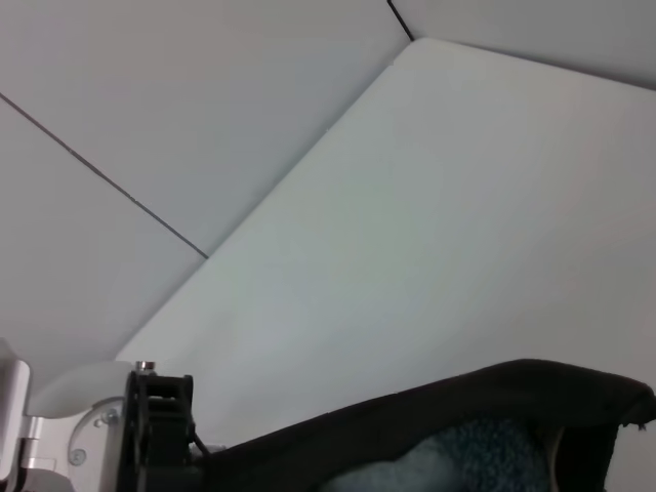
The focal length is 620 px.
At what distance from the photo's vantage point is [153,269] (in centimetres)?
77.1

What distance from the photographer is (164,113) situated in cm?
70.1

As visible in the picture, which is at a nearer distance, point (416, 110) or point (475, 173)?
point (475, 173)

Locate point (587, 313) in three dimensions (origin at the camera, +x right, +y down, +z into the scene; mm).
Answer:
(183, 48, 453)

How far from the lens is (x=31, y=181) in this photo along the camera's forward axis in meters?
0.664

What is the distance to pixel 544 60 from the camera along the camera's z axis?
0.644 metres

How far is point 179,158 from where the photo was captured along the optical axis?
0.731 m

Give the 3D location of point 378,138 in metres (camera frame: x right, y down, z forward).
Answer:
(0.052, -0.128, 0.728)

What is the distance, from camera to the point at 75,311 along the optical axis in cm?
74.5

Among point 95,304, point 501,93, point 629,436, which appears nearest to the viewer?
point 629,436

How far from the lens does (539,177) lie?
1.812 ft

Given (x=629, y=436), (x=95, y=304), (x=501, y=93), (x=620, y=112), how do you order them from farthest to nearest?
1. (x=95, y=304)
2. (x=501, y=93)
3. (x=620, y=112)
4. (x=629, y=436)

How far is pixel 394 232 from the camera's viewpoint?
621 mm

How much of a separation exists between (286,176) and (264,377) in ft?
0.951

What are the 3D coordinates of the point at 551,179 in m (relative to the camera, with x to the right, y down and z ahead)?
(0.189, -0.059, 0.543)

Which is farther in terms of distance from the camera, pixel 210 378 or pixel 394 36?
pixel 394 36

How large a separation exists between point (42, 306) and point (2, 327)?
0.047m

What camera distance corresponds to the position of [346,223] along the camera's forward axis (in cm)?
67.2

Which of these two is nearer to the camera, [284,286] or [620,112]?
[620,112]

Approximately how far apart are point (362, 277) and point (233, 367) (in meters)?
0.167

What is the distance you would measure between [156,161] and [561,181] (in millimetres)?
442

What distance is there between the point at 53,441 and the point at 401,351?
0.292 metres

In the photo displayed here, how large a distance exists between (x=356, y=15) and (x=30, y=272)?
48.6 cm
